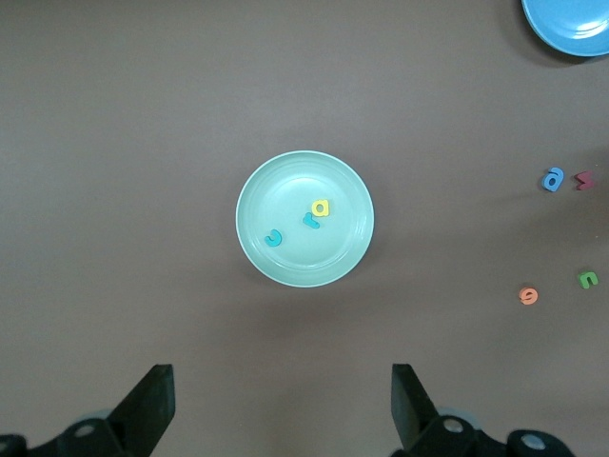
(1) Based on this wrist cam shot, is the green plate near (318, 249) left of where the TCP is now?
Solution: No.
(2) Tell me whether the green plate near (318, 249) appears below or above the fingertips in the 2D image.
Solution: Above.
